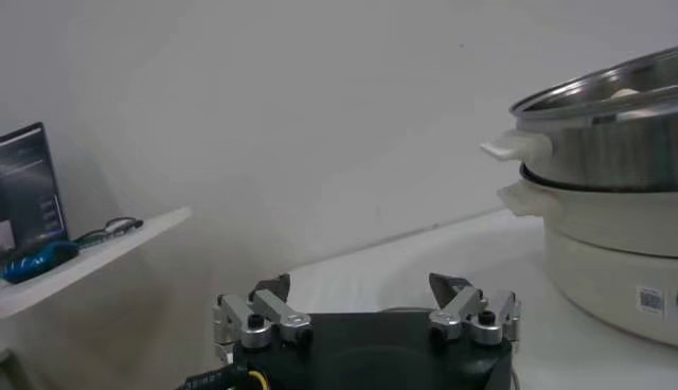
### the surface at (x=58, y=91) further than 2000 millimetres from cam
no

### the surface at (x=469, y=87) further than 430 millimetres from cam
yes

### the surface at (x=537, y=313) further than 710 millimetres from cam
no

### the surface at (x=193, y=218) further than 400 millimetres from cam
yes

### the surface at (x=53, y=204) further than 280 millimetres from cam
yes

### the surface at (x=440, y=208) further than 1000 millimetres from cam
no

